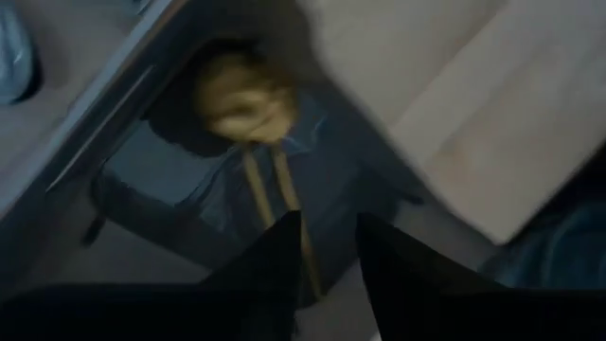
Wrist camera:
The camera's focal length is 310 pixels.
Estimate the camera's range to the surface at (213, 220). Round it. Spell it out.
nineteen centimetres

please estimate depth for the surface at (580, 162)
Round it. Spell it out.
thirty centimetres

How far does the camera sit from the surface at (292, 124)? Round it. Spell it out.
seventeen centimetres

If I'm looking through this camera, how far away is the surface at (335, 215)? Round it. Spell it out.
twenty-two centimetres

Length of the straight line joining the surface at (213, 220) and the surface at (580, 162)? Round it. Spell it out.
thirty-five centimetres

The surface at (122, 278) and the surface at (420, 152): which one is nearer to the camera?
the surface at (122, 278)

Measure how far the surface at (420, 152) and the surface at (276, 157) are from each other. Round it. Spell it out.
eleven centimetres

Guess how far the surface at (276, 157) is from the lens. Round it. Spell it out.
nineteen centimetres

